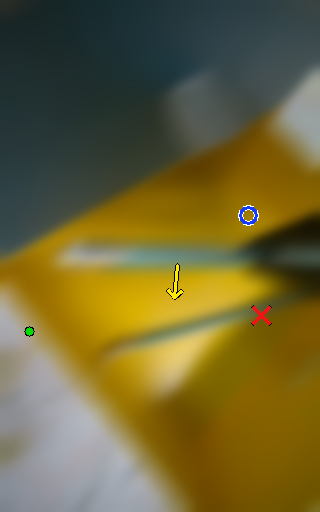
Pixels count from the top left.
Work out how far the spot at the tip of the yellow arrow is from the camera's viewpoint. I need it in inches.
5.9 in
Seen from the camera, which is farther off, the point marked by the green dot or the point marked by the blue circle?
the point marked by the blue circle
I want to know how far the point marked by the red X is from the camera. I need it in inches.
6.1 in
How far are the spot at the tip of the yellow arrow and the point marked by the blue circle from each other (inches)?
4.1 in
